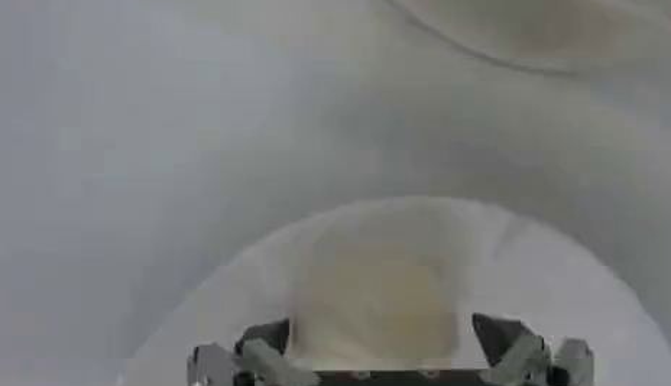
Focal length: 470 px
Prompt: What depth would a depth sensor at the camera report for the glossy plate at column 592, row 304?
Response: around 9 in

Prompt: How far is the pale bun at column 373, row 288 from where the picture was taken?
Response: around 9 in

Prompt: Depth estimate for the spot at pixel column 359, row 275, please.
Response: around 9 in

Prompt: Give an estimate of the distance between the pale bun at column 373, row 288 and the glossy plate at column 592, row 304.
Response: around 5 in

Prompt: Along the viewing direction, how far away is the spot at pixel column 612, row 320?
Response: around 9 in

